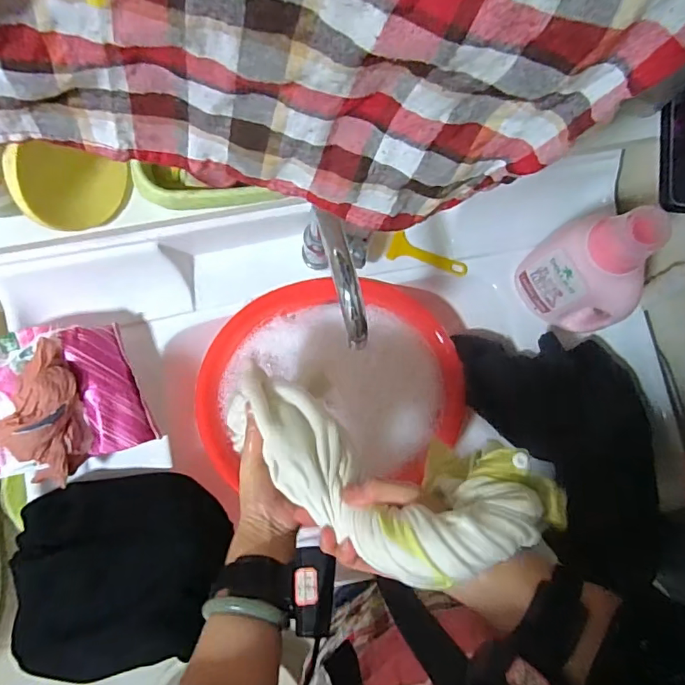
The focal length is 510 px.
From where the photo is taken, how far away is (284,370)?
0.725 m

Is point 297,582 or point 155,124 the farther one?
point 297,582

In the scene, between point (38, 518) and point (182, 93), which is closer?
point (182, 93)

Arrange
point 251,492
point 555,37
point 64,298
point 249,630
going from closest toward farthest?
point 555,37 → point 249,630 → point 251,492 → point 64,298

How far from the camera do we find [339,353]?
2.356ft

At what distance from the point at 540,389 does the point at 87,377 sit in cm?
55.2

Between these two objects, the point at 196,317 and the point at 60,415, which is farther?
the point at 196,317

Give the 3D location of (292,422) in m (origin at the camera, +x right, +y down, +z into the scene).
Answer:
(-0.046, 0.074, 0.469)

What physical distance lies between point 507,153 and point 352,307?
0.821 ft

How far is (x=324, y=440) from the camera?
1.491 feet

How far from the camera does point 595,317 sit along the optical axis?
62.5cm

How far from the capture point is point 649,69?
0.172 meters

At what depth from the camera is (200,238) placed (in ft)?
2.273

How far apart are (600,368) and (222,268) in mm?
508

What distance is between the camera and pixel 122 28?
18.7 cm

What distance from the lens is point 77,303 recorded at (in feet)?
2.158

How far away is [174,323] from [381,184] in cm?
49.0

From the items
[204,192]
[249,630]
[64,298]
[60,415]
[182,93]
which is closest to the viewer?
[182,93]

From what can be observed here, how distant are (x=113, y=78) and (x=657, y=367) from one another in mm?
697

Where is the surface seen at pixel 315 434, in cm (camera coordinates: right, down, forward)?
(-2.5, 8.3, 45.9)

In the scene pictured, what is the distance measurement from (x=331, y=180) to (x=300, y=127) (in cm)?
3.6

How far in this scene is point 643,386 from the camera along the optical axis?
2.241ft

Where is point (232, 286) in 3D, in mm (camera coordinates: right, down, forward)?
(-151, -78, 698)
